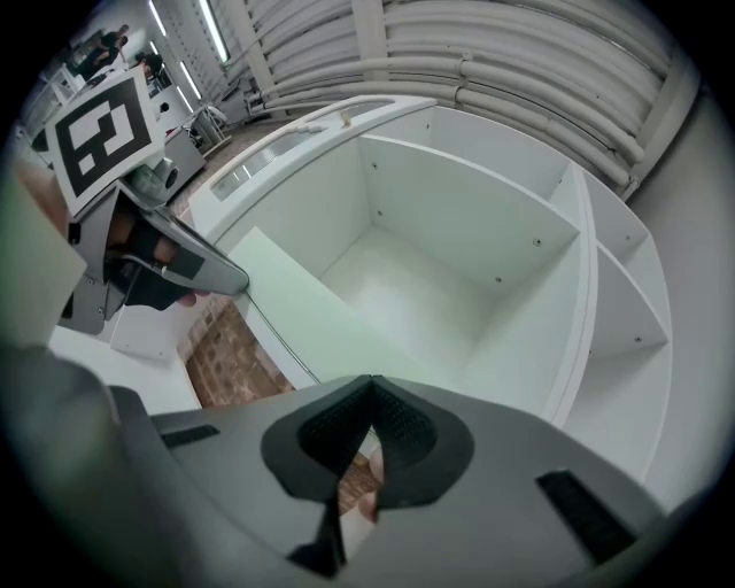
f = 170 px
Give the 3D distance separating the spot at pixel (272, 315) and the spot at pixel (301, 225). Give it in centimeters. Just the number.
21.5
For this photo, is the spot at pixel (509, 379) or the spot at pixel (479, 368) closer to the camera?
spot at pixel (509, 379)
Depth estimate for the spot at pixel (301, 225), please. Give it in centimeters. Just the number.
29.5
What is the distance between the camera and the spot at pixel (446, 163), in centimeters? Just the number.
20.8
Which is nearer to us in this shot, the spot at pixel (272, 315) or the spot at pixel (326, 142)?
spot at pixel (272, 315)
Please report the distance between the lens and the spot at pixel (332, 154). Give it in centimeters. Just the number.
24.8
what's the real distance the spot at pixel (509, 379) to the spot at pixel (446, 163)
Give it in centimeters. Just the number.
29.3
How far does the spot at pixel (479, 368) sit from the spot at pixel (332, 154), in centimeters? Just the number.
43.2
